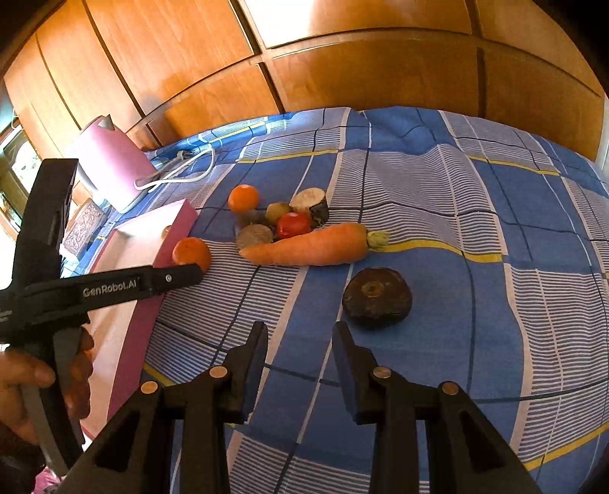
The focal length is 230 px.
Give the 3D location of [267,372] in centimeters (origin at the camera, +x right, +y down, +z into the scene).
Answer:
(-2.2, 7.2, 14.3)

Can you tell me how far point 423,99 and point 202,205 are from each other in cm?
40.6

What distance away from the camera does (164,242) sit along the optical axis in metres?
0.223

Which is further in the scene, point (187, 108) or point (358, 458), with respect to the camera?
point (187, 108)

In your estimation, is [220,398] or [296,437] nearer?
[220,398]

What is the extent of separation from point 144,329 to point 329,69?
46.3cm

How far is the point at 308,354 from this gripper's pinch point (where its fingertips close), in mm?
27

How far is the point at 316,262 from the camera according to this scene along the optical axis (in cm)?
17.6

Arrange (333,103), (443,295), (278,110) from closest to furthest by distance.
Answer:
1. (443,295)
2. (333,103)
3. (278,110)

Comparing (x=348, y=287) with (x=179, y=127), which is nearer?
(x=348, y=287)

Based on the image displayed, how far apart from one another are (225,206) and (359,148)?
187mm

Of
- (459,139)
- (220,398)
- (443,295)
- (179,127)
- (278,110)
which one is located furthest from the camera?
(179,127)

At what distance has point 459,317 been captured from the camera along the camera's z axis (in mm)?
123

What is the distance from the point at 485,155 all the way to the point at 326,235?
0.247 meters

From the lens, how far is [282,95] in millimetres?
364

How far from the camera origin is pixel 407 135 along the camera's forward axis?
0.836 ft

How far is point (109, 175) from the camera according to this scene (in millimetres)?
361

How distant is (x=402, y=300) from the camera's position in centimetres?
12.9

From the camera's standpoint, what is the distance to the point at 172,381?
0.154m

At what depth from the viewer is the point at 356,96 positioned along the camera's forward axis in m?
0.330

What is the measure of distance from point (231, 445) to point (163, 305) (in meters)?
0.153

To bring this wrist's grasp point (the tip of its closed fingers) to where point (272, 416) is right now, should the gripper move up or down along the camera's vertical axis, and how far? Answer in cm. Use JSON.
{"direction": "down", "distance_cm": 5.8}

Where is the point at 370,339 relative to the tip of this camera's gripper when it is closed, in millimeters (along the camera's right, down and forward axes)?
(44, 11, 9)

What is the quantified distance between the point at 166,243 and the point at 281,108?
1.152 feet

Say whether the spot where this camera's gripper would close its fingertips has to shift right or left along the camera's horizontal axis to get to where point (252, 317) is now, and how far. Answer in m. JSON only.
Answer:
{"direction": "left", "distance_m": 0.038}

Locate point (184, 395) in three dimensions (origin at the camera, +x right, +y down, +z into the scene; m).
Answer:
(-0.040, 0.046, 0.065)

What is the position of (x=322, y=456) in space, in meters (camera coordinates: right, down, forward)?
(0.013, 0.110, 0.101)
